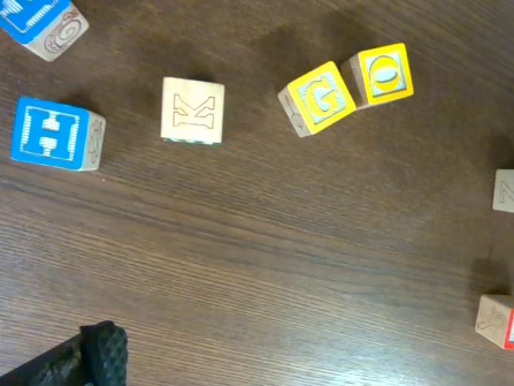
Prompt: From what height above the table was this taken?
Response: 0.234 m

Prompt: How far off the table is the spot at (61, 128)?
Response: 0.030 m

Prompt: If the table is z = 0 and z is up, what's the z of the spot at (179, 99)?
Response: 0.030 m

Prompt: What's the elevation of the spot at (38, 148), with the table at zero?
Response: 0.030 m

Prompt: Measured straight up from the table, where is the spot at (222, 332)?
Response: 0.000 m

